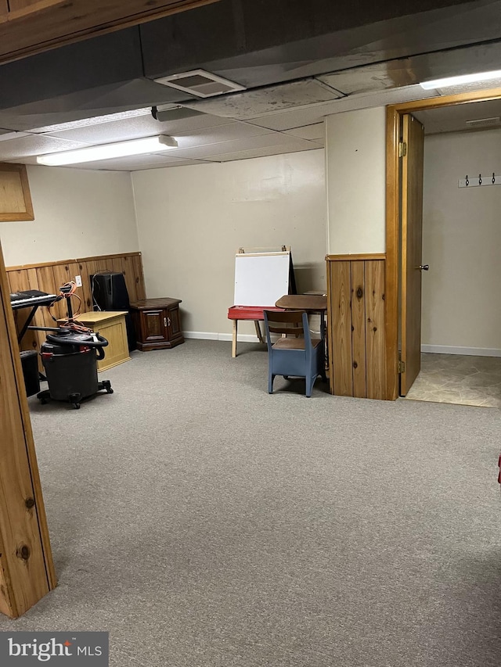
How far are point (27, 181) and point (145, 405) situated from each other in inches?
107

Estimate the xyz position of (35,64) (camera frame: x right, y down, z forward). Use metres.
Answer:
(-0.69, -0.86, 1.59)

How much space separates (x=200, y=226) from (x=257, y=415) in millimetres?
3084

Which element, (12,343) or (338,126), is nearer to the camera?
(12,343)

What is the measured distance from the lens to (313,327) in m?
5.62

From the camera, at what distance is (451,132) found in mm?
4758

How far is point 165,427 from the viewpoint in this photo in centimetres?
375

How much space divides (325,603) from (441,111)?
3.52 m

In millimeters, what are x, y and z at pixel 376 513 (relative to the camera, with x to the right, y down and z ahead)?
(641, 912, 2516)

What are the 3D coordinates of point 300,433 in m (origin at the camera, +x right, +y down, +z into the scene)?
(0.35, 0.70, 3.48)

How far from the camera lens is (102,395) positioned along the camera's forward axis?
4.55 m

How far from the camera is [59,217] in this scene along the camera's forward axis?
548cm

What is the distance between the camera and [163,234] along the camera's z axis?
21.1ft

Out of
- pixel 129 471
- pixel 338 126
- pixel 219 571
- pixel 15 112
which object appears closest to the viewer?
pixel 15 112

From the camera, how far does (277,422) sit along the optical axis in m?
3.69

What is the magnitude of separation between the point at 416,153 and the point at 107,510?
3.40 metres

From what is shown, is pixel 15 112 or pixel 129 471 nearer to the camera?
pixel 15 112

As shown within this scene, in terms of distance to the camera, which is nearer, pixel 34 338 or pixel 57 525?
pixel 57 525

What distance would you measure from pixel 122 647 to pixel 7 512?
659 mm

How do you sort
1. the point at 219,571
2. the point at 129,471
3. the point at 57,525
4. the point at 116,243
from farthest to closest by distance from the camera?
the point at 116,243
the point at 129,471
the point at 57,525
the point at 219,571

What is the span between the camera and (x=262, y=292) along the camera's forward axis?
543 cm

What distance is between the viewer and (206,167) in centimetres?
594

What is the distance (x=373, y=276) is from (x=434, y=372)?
54.4 inches
